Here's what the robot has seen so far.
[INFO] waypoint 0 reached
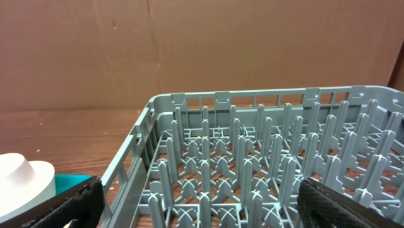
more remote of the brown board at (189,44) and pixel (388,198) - The brown board at (189,44).
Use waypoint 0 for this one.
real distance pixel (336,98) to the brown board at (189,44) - 38.4cm.
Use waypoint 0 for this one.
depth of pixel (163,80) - 60.2cm.
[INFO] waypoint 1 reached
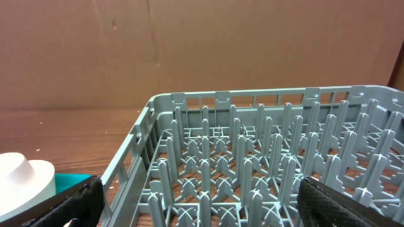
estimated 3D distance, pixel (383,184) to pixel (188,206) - 30.3cm.
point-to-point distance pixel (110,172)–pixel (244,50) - 46.5cm.
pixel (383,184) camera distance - 31.5cm.
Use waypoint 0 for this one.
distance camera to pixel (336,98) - 45.8cm.
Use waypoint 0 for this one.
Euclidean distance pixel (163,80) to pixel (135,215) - 40.1cm.
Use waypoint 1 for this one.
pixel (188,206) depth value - 27.6cm.
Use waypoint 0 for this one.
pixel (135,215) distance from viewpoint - 27.8cm.
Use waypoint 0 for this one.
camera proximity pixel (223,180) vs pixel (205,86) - Pixel (223,180).
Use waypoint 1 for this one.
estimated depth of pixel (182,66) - 58.3cm.
